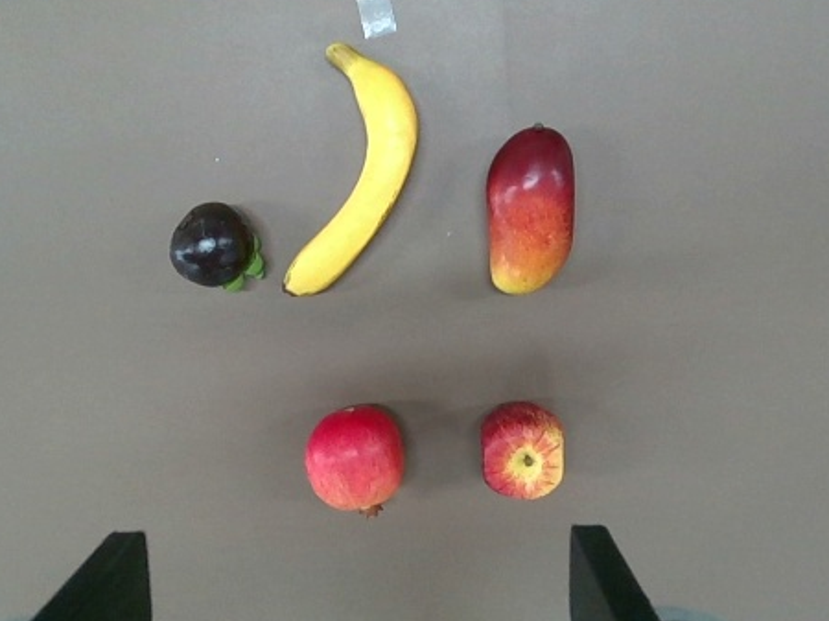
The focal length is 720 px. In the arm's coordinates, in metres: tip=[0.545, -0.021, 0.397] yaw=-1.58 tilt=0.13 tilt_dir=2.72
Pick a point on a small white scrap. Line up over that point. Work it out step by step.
Small white scrap: pixel (376, 13)
Spot straight below the gripper: (424, 245)
Error right in the picture ≈ -0.032 m
Error up in the picture ≈ 0.174 m
Picture right, in the arm's axes = (cos(yaw), sin(yaw)) = (cos(-1.58), sin(-1.58)) = (-0.009, -1.000)
Picture up, in the arm's axes = (-sin(yaw), cos(yaw)) = (1.000, -0.009)
Move = error right × picture right + error up × picture up = -0.032 × (-0.009, -1.000) + 0.174 × (1.000, -0.009) = (0.174, 0.030) m
New position = tip + move = (0.545, -0.021) + (0.174, 0.030) = (0.719, 0.009) m
Length of the move = √(0.174² + 0.030²) = 0.177 m
Lined up to begin with (within 0.02 m)? 0.177 ≥ 0.02, so no
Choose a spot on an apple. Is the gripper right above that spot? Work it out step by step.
Apple: pixel (520, 432)
Spot straight below the gripper: (424, 245)
Error right in the picture ≈ 0.071 m
Error up in the picture ≈ -0.131 m
Picture right, in the arm's axes = (cos(yaw), sin(yaw)) = (cos(-1.58), sin(-1.58)) = (-0.009, -1.000)
Picture up, in the arm's axes = (-sin(yaw), cos(yaw)) = (1.000, -0.009)
Move = error right × picture right + error up × picture up = 0.071 × (-0.009, -1.000) + (-0.131) × (1.000, -0.009) = (-0.132, -0.070) m
New position = tip + move = (0.545, -0.021) + (-0.132, -0.070) = (0.413, -0.091) m
Length of the move = √((-0.132)² + (-0.070)²) = 0.149 m
Lined up (within 0.02 m)? 0.149 ≥ 0.02, so no
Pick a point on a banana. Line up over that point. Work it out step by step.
Banana: pixel (380, 93)
Spot straight below the gripper: (424, 245)
Error right in the picture ≈ -0.028 m
Error up in the picture ≈ 0.116 m
Picture right, in the arm's axes = (cos(yaw), sin(yaw)) = (cos(-1.58), sin(-1.58)) = (-0.009, -1.000)
Picture up, in the arm's axes = (-sin(yaw), cos(yaw)) = (1.000, -0.009)
Move = error right × picture right + error up × picture up = -0.028 × (-0.009, -1.000) + 0.116 × (1.000, -0.009) = (0.116, 0.027) m
New position = tip + move = (0.545, -0.021) + (0.116, 0.027) = (0.661, 0.006) m
Length of the move = √(0.116² + 0.027²) = 0.119 m
Lined up to begin with (within 0.02 m)? 0.119 ≥ 0.02, so no
